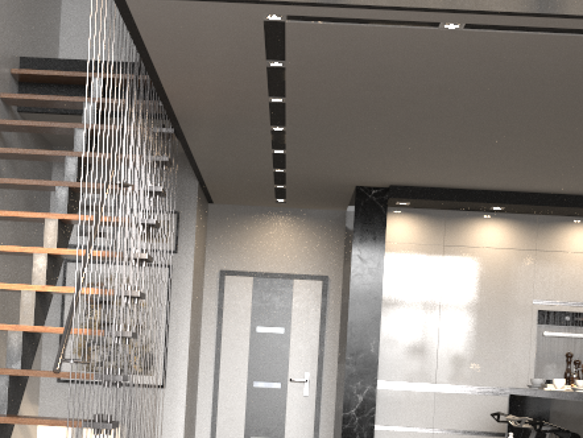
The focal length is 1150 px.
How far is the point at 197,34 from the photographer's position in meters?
5.29

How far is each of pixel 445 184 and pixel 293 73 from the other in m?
3.22

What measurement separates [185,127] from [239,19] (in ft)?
7.57

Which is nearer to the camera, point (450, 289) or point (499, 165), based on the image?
point (499, 165)

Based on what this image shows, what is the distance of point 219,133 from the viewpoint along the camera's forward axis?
24.3ft

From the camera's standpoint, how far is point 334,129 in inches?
281

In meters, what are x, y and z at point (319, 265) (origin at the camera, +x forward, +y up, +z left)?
(10.46, -0.43, -0.25)

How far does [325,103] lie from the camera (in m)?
6.46

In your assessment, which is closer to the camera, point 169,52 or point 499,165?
point 169,52

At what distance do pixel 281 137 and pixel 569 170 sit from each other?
2.04m

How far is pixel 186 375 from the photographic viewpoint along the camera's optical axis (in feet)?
30.0

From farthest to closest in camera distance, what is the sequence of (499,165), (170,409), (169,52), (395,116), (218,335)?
(218,335), (170,409), (499,165), (395,116), (169,52)

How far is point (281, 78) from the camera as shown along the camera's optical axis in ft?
19.7

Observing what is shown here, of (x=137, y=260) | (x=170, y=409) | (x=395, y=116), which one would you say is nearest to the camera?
(x=137, y=260)

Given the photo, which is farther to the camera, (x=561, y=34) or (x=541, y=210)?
(x=541, y=210)

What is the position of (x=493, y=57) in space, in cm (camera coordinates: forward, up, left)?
(541, 72, -91)

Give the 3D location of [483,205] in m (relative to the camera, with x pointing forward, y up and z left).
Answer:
(9.11, 0.09, -1.48)

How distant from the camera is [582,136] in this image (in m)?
6.96

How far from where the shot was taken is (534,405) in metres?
8.30

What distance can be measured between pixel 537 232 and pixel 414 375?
151 centimetres

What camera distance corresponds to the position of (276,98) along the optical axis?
6.41 metres

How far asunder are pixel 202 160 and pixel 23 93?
1328 mm

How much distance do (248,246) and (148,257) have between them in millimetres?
4158
